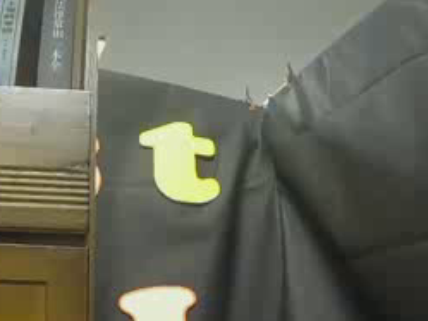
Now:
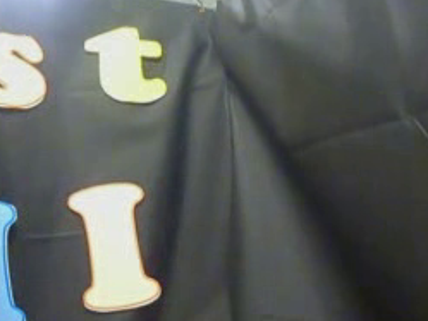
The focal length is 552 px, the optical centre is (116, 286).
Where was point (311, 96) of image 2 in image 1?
[373, 204]
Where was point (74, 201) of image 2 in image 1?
[126, 302]
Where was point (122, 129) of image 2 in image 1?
[175, 229]
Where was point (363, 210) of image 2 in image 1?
[426, 318]
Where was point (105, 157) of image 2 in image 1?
[158, 257]
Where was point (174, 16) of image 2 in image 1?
[225, 112]
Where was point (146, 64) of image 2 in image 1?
[200, 162]
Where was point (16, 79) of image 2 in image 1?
hidden
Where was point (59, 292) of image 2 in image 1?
out of view
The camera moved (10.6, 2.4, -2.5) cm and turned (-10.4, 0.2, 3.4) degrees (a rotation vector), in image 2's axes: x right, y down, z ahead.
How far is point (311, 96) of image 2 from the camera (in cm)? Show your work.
In image 1: (373, 204)
Lens distortion: too large to triangulate
Depth by eye ≈ 97.9 cm
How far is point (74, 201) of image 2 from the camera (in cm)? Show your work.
In image 1: (126, 302)
Lens distortion: too large to triangulate
Depth by eye ≈ 126.8 cm
